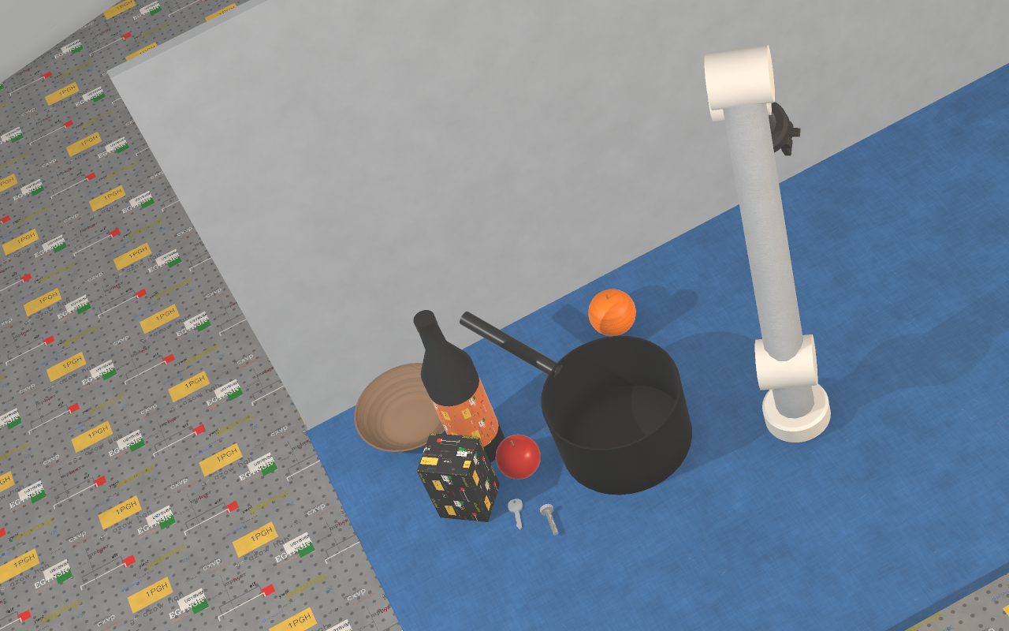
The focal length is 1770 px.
need distance the pot @ [609, 408] to the bottle @ [456, 387]
In centimeters, please. Roughly is fine. Say it as you would aloud.
Twenty-seven centimetres.
the depth at the bottle @ [456, 387] (centimeters)? Roughly is fine. Say it as you would aloud.
Two hundred forty-seven centimetres.
How far is the key @ [516, 509] from me, looking through this camera (centimeters)? Roughly is fine. Say it as you would aloud.
Two hundred fifty-four centimetres.
The bowl @ [396, 411]: more than 200 centimetres from the lens or not?
Yes.
Which sits in front relative to the camera, the spot at [398, 565] or the spot at [820, 30]?
The spot at [398, 565].
is the spot at [948, 629] more distant from the lens than the spot at [670, 365]
Yes.
More than 200 centimetres between the camera and the pot @ [609, 408]?
Yes.
What is the depth value of the spot at [607, 280] (centimeters)? Roughly is fine. Say it as you would aloud.
Two hundred seventy-seven centimetres.
